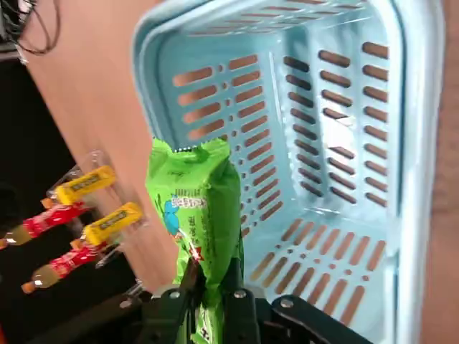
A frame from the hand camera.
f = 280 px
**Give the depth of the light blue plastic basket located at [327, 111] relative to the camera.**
The light blue plastic basket located at [327, 111] sits about 335 mm away.

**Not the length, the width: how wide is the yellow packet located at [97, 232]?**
55 mm

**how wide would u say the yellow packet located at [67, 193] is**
My estimate is 55 mm.

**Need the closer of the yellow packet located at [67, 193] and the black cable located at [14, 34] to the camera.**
The yellow packet is in front.

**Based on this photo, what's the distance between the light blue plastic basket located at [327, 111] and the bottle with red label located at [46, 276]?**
Somewhere around 930 mm.

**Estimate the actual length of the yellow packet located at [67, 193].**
179 mm end to end.

